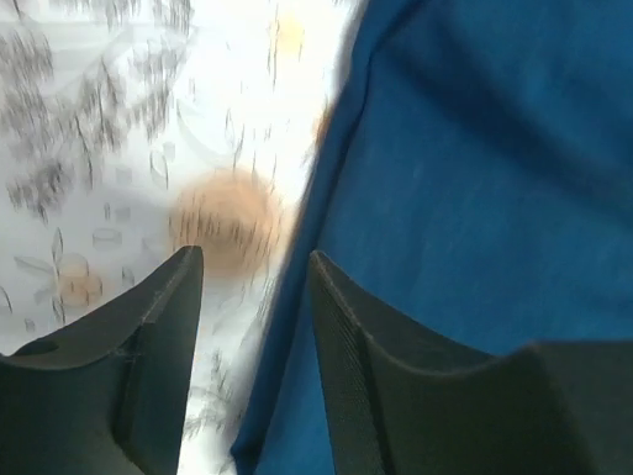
Starting from the centre of the picture, which direction leads away from the fabric at (105, 77), left or right? right
Suppose the planner mirrors the frame horizontally. Which side, left or right, holds the blue cloth at (485, 191)? left
